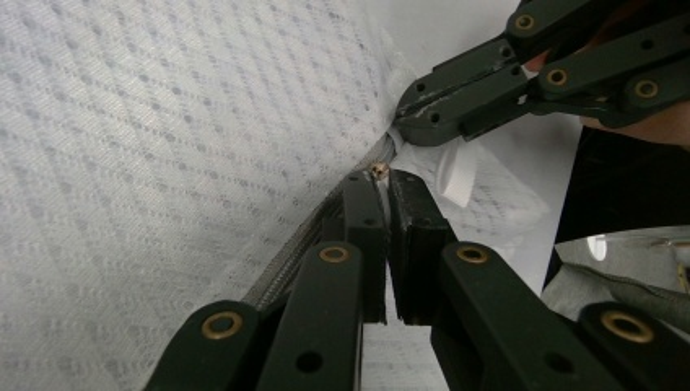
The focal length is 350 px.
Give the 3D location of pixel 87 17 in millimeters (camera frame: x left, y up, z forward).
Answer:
(63, 44, 86)

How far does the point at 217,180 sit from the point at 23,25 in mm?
53

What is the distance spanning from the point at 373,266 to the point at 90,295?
64 mm

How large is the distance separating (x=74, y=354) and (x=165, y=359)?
0.135 ft

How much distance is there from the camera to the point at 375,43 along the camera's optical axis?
0.444 ft

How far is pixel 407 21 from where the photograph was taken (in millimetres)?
146

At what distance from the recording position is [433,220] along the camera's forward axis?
8.0cm

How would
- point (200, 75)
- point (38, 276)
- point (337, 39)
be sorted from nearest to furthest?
point (38, 276) → point (200, 75) → point (337, 39)

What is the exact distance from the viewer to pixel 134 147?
3.45 inches

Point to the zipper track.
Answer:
[310, 237]

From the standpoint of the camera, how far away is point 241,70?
0.349 feet

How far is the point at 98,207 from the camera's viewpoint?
0.08m

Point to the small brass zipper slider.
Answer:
(376, 170)

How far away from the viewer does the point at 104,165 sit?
84 millimetres

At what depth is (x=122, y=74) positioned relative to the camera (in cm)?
8.9

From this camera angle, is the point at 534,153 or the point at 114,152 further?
the point at 534,153

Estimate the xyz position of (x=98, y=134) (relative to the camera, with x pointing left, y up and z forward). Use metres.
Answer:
(0.059, 0.015, 0.084)

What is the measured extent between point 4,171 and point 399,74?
121 mm
